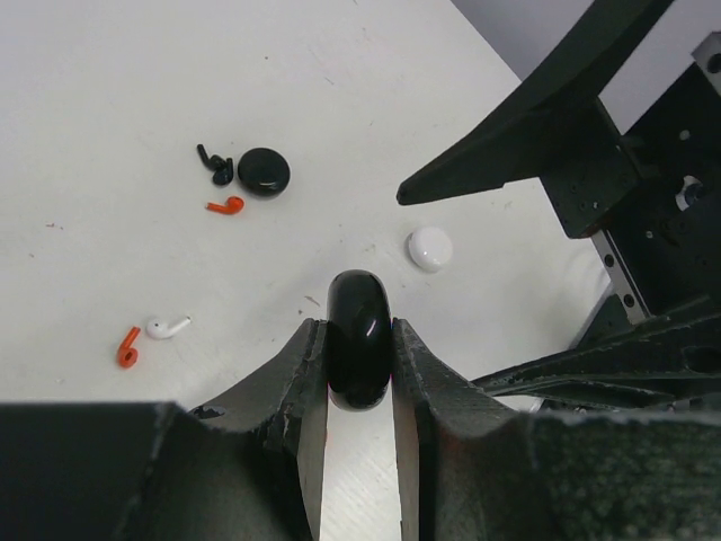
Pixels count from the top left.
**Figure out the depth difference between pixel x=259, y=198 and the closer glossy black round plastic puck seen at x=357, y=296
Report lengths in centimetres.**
Pixel x=259, y=198 is 27.7 centimetres farther back.

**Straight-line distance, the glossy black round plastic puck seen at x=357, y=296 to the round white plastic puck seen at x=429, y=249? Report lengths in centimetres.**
approx 33.1 centimetres

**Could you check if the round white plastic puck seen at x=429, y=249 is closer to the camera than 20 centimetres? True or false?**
False

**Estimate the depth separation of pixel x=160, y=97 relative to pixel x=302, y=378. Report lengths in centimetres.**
Depth difference is 32.3 centimetres.

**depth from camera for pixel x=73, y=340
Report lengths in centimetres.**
I'd say 32.2 centimetres.

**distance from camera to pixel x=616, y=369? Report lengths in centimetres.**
Roughly 14.6 centimetres from the viewpoint.

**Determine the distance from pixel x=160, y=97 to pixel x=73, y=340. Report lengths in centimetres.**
It comes to 23.7 centimetres.

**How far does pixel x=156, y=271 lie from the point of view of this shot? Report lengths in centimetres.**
Around 36.1 centimetres.

